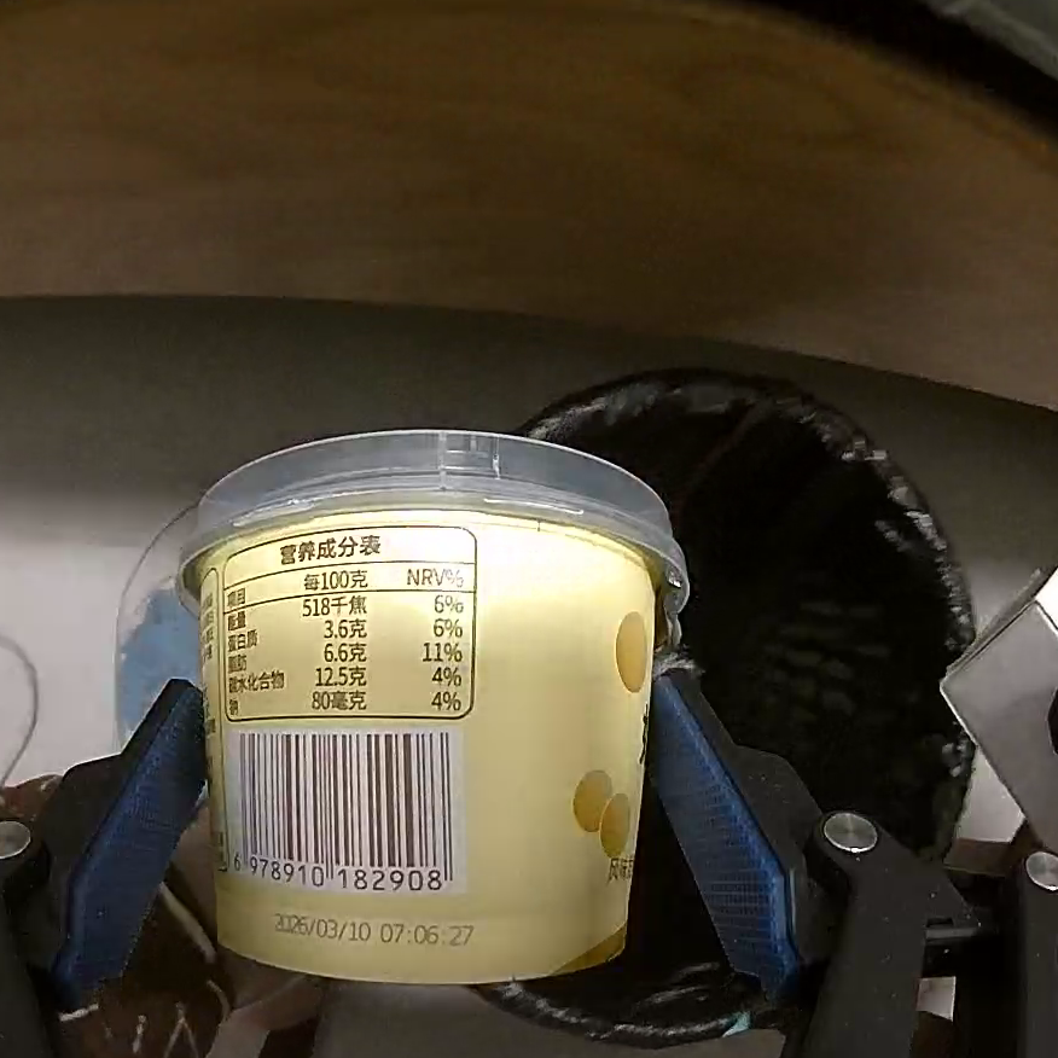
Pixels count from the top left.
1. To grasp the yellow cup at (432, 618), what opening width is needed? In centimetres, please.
around 6.1 centimetres
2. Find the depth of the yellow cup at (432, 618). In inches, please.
around 3.5 inches
